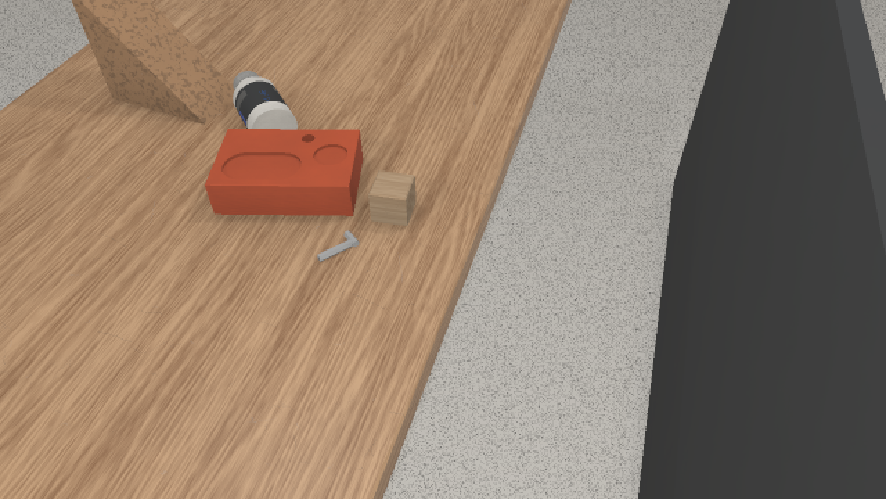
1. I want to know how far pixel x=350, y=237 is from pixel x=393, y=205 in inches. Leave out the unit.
1.8
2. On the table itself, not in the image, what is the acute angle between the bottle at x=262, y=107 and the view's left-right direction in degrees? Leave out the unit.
62
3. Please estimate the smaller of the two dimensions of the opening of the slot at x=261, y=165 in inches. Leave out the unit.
1.5
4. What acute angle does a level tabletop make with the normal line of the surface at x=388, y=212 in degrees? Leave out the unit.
0
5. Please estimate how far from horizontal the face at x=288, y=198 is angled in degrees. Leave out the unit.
90
